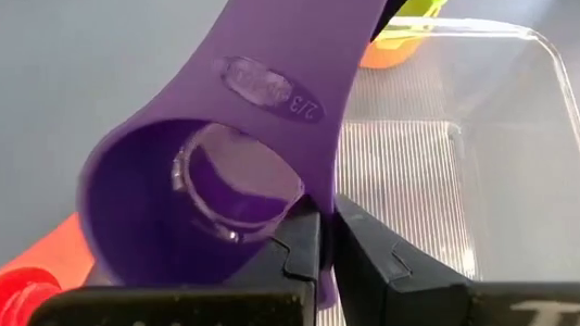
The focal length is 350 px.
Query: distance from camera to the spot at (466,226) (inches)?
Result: 9.9 inches.
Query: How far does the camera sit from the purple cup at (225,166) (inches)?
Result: 5.0 inches.
